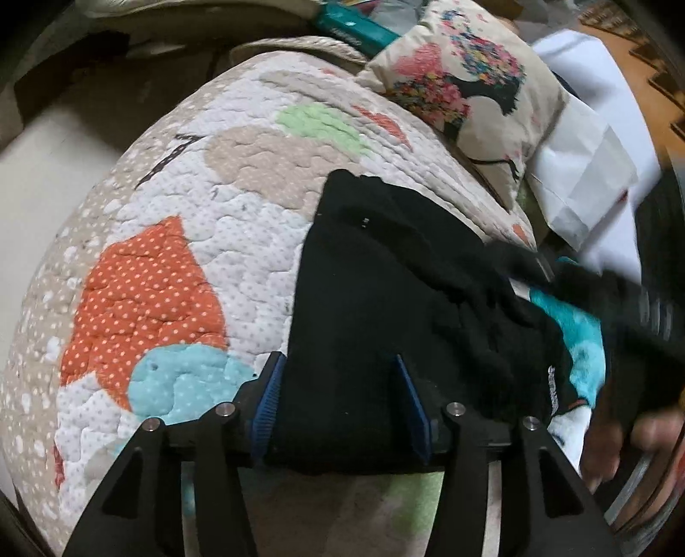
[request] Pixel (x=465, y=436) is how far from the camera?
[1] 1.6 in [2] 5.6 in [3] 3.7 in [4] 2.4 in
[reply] 4
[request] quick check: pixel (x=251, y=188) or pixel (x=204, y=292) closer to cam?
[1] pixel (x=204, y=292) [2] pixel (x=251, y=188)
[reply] 1
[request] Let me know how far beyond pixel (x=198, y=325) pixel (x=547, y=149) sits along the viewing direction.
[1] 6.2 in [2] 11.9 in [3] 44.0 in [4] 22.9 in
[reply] 2
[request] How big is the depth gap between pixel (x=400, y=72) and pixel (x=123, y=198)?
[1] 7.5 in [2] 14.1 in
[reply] 1
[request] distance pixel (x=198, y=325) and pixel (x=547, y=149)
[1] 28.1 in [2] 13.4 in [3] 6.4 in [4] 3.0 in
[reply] 1
